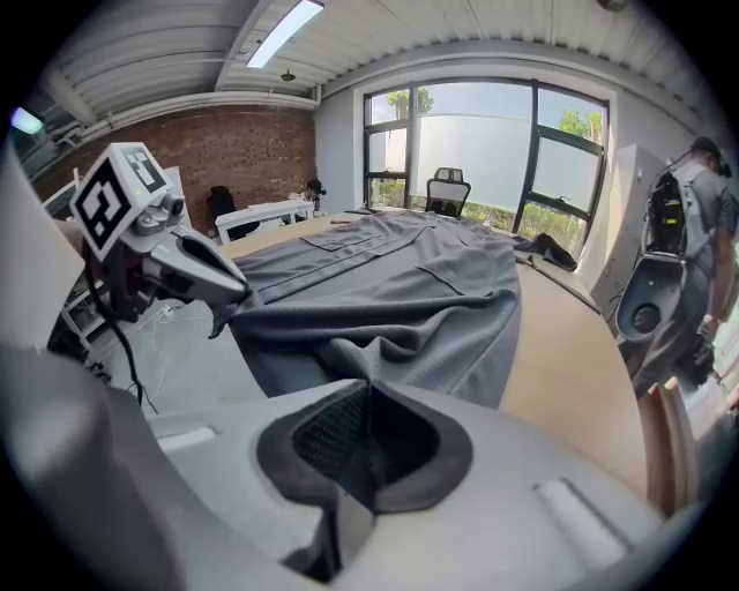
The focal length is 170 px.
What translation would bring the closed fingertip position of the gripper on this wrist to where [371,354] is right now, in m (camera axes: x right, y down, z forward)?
(0.007, -0.006, 0.029)

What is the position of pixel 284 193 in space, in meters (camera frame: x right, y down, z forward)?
(-1.682, -1.993, 2.872)

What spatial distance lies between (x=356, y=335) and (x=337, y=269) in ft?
0.573

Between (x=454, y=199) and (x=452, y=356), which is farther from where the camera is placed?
(x=454, y=199)

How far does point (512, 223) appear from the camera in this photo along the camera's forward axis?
182.7 cm

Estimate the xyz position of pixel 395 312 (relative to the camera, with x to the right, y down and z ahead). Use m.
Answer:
(0.024, 0.016, 0.170)

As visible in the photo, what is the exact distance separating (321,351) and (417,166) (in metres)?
3.052

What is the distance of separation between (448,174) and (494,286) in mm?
2132

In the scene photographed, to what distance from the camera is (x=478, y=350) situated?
0.144 m

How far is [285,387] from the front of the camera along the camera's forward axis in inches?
5.15

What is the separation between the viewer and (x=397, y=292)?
198 mm

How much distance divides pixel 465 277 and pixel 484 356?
5.32 inches

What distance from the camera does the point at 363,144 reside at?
8.167ft

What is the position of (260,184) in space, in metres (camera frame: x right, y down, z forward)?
(-1.966, -1.986, 2.451)

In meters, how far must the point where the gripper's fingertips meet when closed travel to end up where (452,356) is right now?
0.084

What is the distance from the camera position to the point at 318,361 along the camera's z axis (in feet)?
0.469

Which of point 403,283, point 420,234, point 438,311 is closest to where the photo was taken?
point 438,311

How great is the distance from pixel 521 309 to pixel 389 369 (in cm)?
22.8

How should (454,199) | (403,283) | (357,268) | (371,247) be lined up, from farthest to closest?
(454,199) > (371,247) > (357,268) > (403,283)

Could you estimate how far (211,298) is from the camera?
0.440 feet

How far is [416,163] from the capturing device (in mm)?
2250

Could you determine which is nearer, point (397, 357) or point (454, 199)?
point (397, 357)

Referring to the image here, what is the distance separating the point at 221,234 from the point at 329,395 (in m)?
1.516

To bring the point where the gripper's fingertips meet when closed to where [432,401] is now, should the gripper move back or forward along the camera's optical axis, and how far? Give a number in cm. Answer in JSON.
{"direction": "back", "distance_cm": 3.2}

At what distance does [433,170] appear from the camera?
2.161m

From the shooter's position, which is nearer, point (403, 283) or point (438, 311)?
point (438, 311)

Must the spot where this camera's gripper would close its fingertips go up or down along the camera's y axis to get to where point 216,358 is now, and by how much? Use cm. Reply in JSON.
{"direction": "down", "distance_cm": 38.6}
